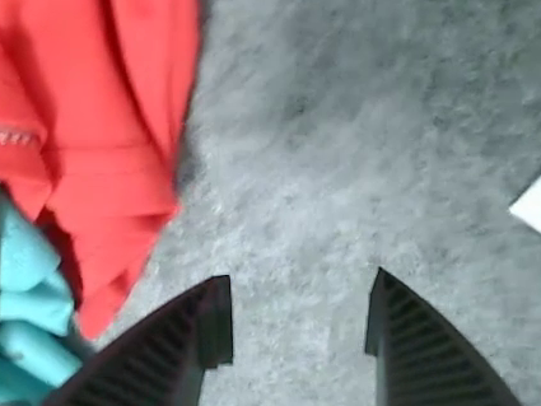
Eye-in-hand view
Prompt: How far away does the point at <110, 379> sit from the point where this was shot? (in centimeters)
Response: 9.5 cm.

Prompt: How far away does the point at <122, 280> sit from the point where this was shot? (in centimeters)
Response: 17.5 cm.

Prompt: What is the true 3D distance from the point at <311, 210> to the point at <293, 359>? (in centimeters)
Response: 5.3 cm.

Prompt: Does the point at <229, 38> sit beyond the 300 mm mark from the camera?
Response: No.

